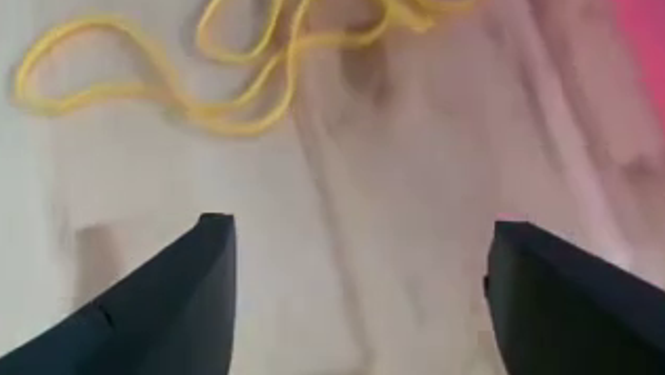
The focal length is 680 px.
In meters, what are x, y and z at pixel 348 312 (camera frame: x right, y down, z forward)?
(0.005, 0.039, 0.220)

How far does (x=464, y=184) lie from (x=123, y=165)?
0.115 m

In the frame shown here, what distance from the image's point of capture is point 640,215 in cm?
23.1

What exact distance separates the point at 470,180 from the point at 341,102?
51 mm

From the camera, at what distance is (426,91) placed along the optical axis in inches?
9.43

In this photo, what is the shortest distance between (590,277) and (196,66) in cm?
18.2

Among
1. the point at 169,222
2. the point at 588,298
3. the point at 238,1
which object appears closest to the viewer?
the point at 588,298

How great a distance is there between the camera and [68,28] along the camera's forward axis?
0.785ft

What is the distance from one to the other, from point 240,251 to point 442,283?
0.215 ft

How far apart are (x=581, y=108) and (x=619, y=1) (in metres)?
0.046

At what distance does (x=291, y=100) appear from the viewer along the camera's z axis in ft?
0.778

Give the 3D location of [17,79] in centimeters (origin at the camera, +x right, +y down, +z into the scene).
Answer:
(-11.1, -3.8, 23.4)

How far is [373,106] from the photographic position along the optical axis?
0.238 meters

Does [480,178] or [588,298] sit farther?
[480,178]

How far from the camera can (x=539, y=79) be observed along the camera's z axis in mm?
242

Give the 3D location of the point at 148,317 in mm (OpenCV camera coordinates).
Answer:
(-19, 13, 72)

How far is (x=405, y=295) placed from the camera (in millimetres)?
222

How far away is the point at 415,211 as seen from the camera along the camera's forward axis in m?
0.229

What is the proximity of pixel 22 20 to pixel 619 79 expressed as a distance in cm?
21.7

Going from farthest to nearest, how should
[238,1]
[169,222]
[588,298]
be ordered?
[238,1], [169,222], [588,298]

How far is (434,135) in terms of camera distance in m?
0.236
